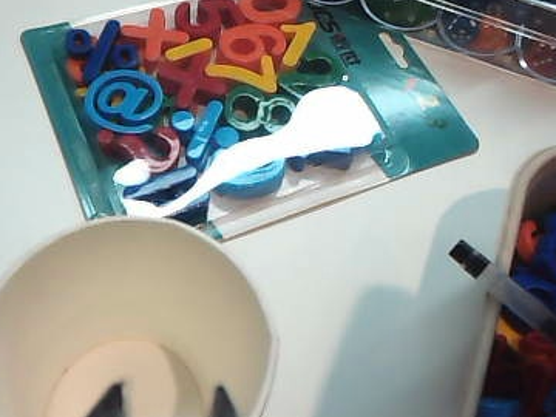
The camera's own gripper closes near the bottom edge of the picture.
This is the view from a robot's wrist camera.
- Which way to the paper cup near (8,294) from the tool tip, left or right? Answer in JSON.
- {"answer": "left"}
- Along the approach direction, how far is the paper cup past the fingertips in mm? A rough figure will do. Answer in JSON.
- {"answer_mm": 71}
